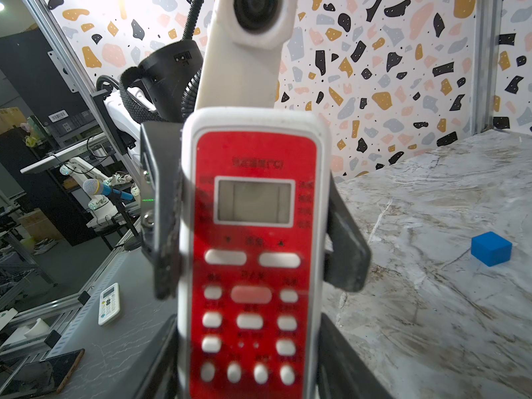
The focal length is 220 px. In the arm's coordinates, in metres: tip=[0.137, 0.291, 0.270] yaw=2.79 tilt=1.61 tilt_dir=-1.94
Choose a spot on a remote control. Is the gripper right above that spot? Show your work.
Remote control: at (253, 241)
Spot straight below the gripper: (245, 325)
Error right in the image ≈ 0.016 m
Error up in the image ≈ -0.003 m
Image right, in the arm's axes = (cos(yaw), sin(yaw)) = (cos(2.79), sin(2.79)) = (-0.939, 0.344)
Image up, in the arm's axes = (-sin(yaw), cos(yaw)) = (-0.344, -0.939)
Move = error right · image right + error up · image up = 0.016 · (-0.939, 0.344) + (-0.003) · (-0.344, -0.939) = (-0.014, 0.008) m
Goal = tip + move = (0.137, 0.291) + (-0.014, 0.008) = (0.123, 0.299) m
Length of the move = √((-0.014)² + 0.008²) = 0.016 m
Lined up (within 0.02 m)? 0.016 < 0.02, so yes
